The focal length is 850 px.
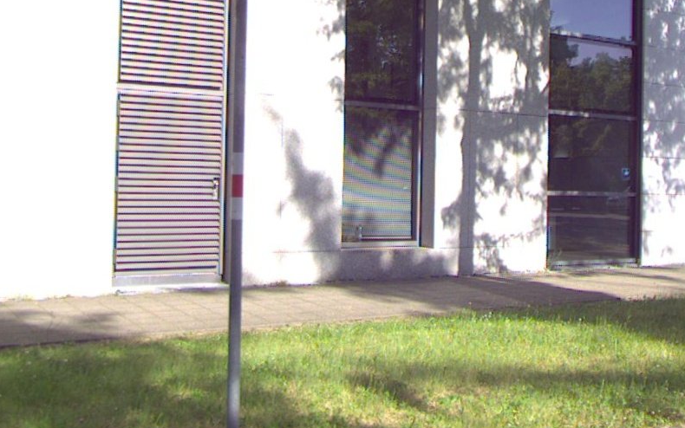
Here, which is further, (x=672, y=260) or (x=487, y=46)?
(x=672, y=260)

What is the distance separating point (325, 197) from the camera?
438 inches

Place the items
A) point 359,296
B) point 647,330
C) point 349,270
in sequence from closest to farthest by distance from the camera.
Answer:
point 647,330, point 359,296, point 349,270

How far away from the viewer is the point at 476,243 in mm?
12475

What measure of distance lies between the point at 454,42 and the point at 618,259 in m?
4.67

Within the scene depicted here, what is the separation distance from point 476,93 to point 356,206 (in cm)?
2229

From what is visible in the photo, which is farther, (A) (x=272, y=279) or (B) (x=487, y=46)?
(B) (x=487, y=46)

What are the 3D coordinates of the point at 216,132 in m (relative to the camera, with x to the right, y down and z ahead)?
(-1.58, -0.98, 10.69)

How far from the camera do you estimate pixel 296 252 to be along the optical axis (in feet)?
36.0

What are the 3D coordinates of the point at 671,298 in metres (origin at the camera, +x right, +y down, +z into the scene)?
(3.65, 0.90, 9.47)

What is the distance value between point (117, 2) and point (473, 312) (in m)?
5.34

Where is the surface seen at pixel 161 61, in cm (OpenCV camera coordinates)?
(-217, -176, 1021)

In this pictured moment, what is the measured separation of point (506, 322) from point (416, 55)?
5362 mm

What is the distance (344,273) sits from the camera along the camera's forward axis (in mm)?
11322

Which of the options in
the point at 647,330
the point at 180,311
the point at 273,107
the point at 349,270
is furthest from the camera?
the point at 349,270

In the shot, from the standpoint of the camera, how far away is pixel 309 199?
1102 cm

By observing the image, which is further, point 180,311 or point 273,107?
point 273,107

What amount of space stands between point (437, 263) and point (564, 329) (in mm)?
4483

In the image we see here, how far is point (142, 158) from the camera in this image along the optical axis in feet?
33.4

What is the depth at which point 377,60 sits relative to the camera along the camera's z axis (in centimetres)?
3610

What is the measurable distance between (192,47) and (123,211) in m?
2.09

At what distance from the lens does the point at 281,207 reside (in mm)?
10823

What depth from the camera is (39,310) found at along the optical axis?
857cm
